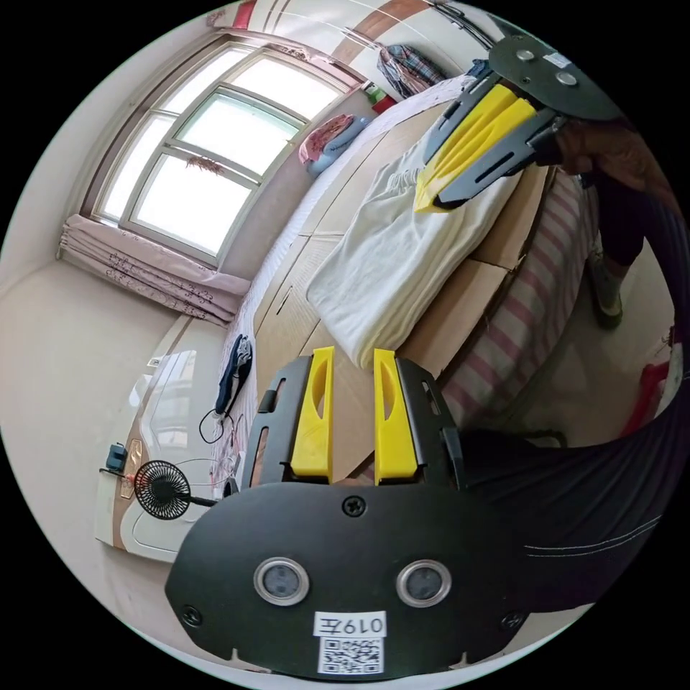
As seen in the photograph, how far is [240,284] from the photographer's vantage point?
2.49 metres

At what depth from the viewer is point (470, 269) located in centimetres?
23.4

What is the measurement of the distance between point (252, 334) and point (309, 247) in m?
0.77

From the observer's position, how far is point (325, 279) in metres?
0.46

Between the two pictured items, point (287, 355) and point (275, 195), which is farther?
point (275, 195)

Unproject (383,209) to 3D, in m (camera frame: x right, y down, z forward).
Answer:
(0.074, -0.300, 0.367)

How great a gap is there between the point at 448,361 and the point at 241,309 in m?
2.61

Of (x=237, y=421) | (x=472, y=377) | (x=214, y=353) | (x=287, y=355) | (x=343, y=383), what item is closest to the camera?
(x=472, y=377)

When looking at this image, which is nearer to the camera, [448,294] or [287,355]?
[448,294]

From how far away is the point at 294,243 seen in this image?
48.59 inches

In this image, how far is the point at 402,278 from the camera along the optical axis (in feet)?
0.88

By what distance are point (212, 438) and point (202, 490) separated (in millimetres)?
445

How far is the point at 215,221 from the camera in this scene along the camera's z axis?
232.3 centimetres

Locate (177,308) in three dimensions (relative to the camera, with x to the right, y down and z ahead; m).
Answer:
(-2.405, -0.597, 2.211)

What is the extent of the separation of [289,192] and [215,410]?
112.39 inches

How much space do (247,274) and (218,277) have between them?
1.398 feet

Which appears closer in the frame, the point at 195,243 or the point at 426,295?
the point at 426,295

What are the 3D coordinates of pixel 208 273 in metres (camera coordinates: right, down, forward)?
(-1.927, -1.066, 2.276)

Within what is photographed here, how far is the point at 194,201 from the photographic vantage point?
2002 mm

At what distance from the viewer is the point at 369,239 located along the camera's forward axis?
39.2 cm

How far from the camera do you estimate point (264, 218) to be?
7.723ft

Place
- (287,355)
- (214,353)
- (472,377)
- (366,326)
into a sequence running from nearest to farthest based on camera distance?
(472,377) < (366,326) < (287,355) < (214,353)

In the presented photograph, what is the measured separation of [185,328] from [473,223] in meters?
2.96
